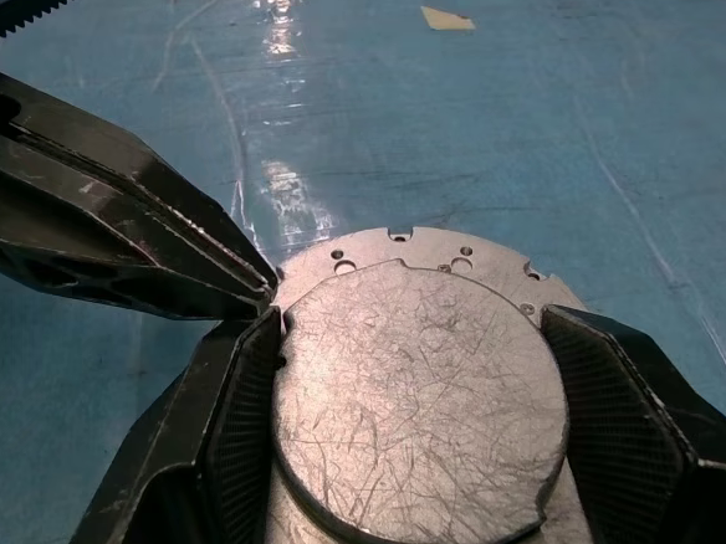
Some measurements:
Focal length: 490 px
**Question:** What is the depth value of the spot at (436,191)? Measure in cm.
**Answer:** Somewhere near 18.4 cm.

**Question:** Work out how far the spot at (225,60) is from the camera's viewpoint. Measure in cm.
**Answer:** Maybe 23.5 cm.

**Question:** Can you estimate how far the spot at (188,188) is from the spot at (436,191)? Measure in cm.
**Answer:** Around 11.4 cm, point to point.

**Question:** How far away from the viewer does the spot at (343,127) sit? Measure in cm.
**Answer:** Roughly 20.6 cm from the viewpoint.

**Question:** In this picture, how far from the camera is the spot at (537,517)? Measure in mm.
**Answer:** About 73 mm from the camera.

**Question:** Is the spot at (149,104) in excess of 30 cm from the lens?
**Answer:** no

